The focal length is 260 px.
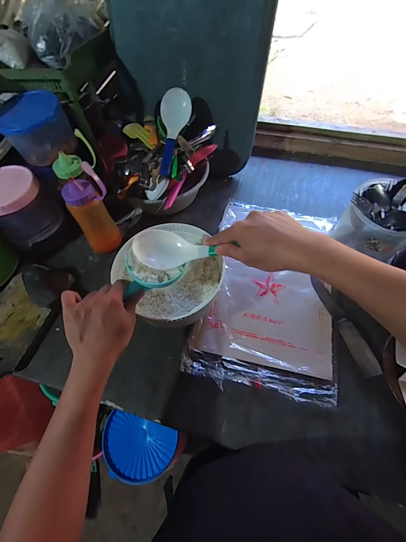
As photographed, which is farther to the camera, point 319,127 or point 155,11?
point 319,127

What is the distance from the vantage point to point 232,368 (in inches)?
18.67

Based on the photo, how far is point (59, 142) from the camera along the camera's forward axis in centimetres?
59.4

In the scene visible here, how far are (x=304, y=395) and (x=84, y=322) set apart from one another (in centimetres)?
38.7

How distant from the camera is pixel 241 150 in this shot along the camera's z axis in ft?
2.243

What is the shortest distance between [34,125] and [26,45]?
0.195 meters

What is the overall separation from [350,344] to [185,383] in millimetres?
320

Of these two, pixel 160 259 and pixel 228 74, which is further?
pixel 228 74

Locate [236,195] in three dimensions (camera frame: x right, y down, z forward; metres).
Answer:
(0.092, -0.208, 0.710)

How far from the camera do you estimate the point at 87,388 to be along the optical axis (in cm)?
31.6

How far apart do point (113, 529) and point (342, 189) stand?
155.0cm

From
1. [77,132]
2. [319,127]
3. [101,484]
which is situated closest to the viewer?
[77,132]

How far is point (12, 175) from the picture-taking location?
549mm

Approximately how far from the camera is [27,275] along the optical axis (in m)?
0.542

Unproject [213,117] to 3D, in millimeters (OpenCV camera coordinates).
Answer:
(27, -394, 658)

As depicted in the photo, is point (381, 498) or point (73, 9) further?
point (73, 9)

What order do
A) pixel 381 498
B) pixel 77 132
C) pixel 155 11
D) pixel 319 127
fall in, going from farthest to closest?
pixel 319 127, pixel 155 11, pixel 77 132, pixel 381 498

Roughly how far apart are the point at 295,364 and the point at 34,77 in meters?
0.801

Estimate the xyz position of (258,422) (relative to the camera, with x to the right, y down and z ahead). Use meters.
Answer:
(0.095, 0.258, 0.436)

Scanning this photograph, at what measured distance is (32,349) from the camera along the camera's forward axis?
0.509 meters

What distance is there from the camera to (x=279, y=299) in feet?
1.795

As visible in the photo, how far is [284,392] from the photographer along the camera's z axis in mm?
447

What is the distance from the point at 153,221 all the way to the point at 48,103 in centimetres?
33.2
